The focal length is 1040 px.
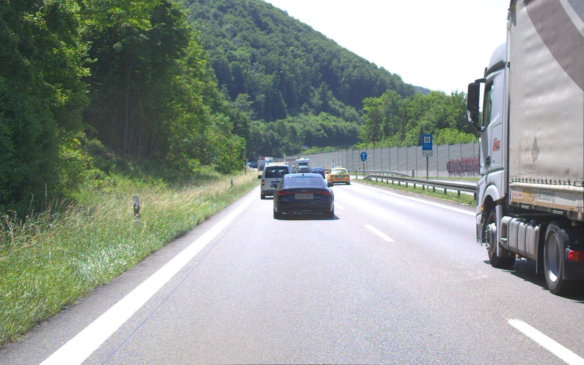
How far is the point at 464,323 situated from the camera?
10.3 m

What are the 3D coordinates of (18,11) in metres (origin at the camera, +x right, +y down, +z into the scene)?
(-6.05, -3.70, 23.20)

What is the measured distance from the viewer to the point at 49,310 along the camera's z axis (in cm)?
1038

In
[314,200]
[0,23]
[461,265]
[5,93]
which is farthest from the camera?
[314,200]

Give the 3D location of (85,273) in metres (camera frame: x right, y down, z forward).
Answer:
(-2.50, 1.16, 12.76)

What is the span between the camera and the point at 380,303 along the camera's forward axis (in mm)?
11820

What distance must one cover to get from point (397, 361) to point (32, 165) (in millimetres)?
16995

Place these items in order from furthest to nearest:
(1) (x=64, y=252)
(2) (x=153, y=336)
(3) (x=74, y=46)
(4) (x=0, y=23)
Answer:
(3) (x=74, y=46) → (4) (x=0, y=23) → (1) (x=64, y=252) → (2) (x=153, y=336)

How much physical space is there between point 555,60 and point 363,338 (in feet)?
16.3

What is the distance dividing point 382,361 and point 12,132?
560 inches

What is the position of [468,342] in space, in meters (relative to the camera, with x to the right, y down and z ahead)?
(1.58, 1.44, 9.21)

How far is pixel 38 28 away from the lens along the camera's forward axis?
2752 centimetres

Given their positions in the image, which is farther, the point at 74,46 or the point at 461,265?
the point at 74,46

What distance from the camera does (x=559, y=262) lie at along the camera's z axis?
41.7 ft

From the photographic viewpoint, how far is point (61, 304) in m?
11.0

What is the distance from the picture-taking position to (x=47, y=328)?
33.0 feet

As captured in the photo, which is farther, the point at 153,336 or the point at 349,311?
the point at 349,311

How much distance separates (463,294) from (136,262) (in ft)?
18.7

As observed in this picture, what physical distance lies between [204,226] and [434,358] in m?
20.2

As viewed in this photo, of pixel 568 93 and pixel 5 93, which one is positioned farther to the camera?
pixel 5 93

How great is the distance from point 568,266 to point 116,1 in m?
60.8

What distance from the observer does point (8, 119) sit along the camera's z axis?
2243 cm

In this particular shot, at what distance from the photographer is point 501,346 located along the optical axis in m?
8.99
